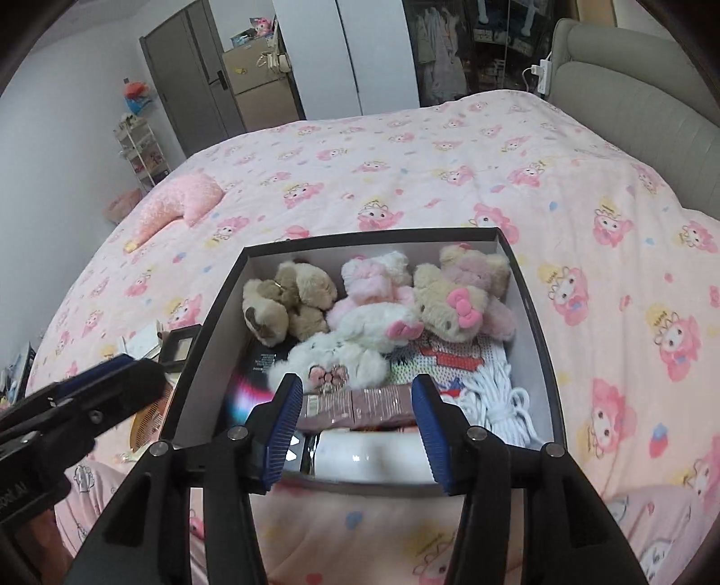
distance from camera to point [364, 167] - 57.9 cm
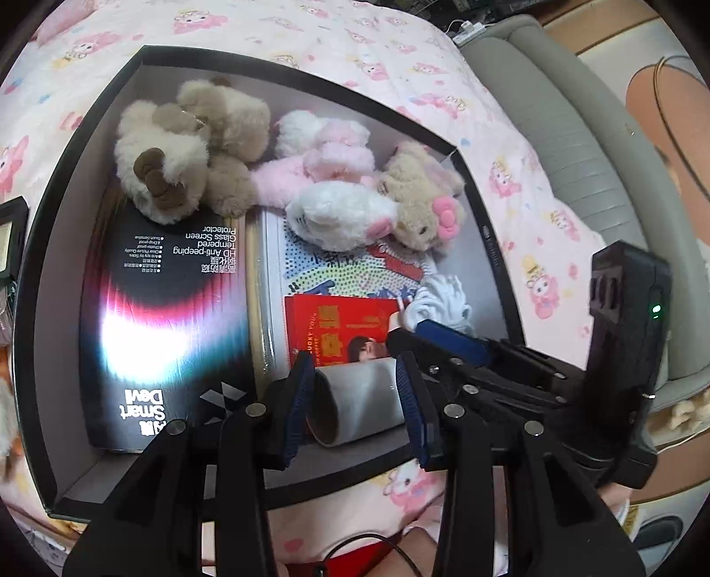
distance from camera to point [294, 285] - 17.5 cm
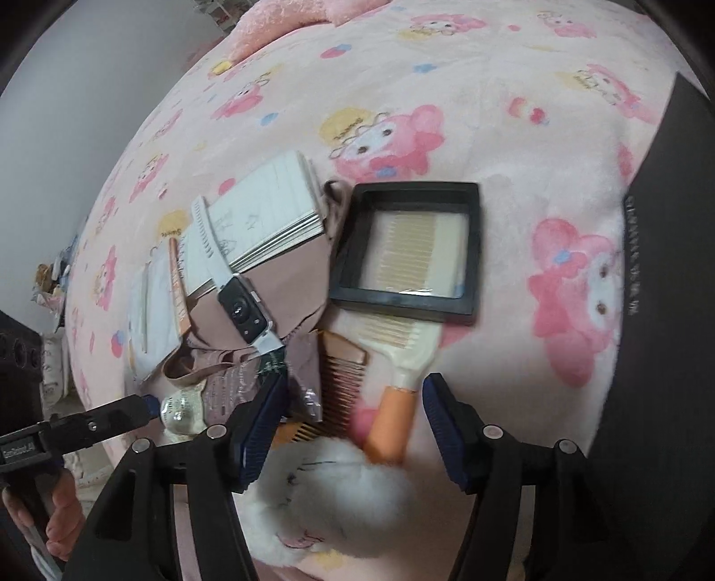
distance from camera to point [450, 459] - 7.4 cm
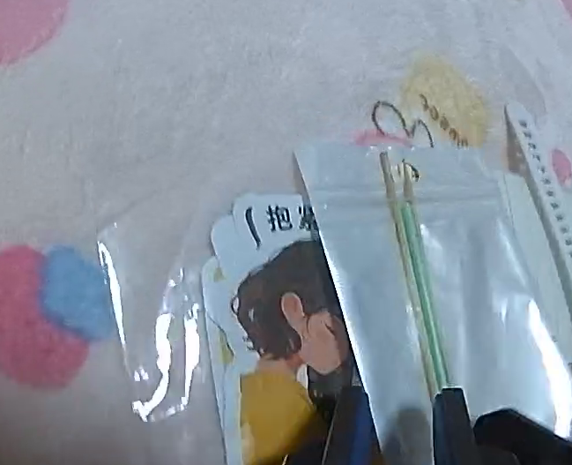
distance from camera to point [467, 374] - 13.1 cm
